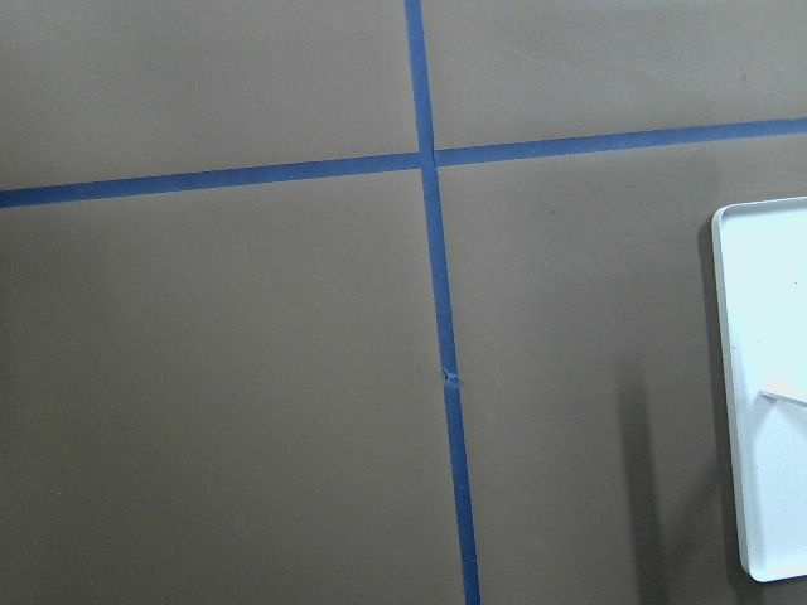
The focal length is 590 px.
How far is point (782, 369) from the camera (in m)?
0.375
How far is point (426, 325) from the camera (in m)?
0.359
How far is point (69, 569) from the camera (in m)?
0.347
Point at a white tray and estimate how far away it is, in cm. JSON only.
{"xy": [760, 236], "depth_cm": 37.1}
